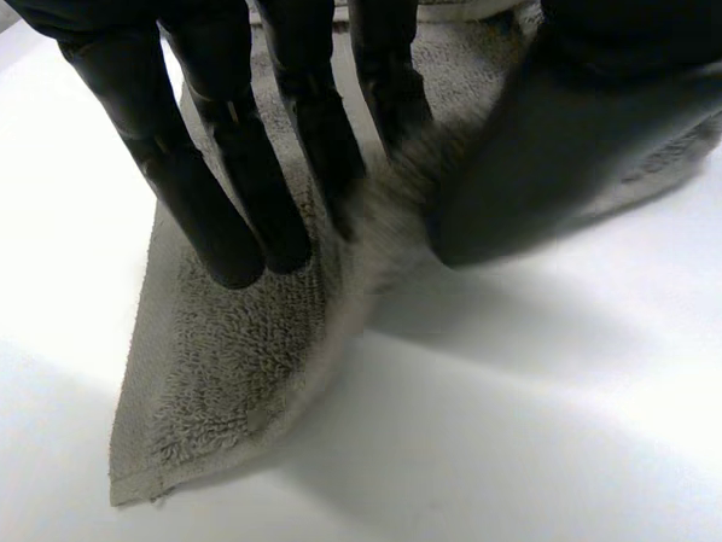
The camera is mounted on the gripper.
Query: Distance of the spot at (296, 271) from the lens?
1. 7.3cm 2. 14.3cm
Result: 2. 14.3cm
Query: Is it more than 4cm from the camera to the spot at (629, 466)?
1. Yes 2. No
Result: 1. Yes
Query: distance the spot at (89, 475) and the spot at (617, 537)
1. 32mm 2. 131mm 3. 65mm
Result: 2. 131mm
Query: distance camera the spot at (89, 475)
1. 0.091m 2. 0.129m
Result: 2. 0.129m
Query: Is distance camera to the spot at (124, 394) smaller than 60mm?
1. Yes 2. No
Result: 2. No
